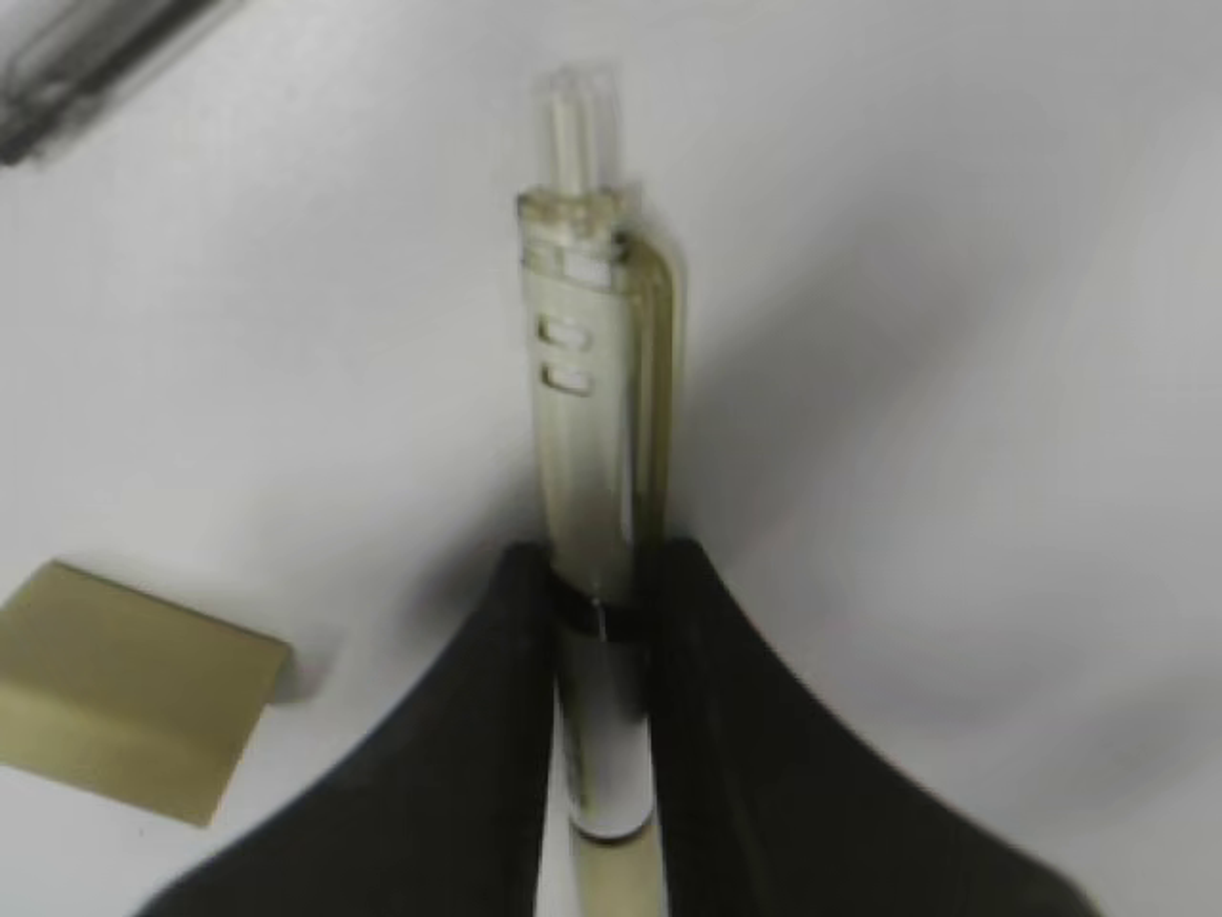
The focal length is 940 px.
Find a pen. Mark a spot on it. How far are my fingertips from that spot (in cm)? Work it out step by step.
Where the fingertips would meet: pixel (606, 619), depth ~ 12.1 cm
Pen: pixel (596, 281), depth ~ 9.6 cm
Forward = object depth - fingertip depth = 9.6 - 12.1 = -2.5 cm
Right of the fingertips ~ -0.1 cm
Down from the fingertips ~ -4.0 cm
Distance = sqrt(forward**2 + right**2 + down**2) = sqrt((-2.5)**2 + (-0.1)**2 + (-4.0)**2) = 4.7 cm
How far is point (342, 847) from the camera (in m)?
0.06
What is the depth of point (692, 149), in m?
0.09
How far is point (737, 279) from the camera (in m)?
0.10
